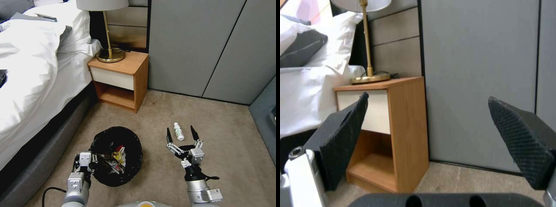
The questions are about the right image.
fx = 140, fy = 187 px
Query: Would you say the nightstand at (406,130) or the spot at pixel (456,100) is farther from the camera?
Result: the spot at pixel (456,100)
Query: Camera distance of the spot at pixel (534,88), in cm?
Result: It's roughly 65.0 cm from the lens.
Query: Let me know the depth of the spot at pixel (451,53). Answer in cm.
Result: Maybe 77.6 cm.
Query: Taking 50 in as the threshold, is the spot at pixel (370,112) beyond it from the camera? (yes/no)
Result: No.
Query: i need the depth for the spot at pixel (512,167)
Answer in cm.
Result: Estimated at 74.5 cm.
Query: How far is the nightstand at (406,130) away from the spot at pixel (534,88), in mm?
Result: Somewhere around 618 mm.
